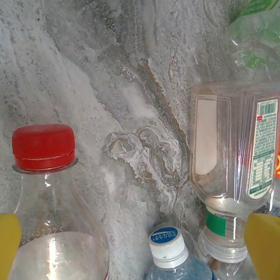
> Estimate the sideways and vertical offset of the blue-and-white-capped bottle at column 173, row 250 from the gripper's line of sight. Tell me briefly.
1.4 inches to the right and 3.6 inches down should do it.
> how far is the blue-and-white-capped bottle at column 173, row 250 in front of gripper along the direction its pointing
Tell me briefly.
Roughly 2.4 inches.
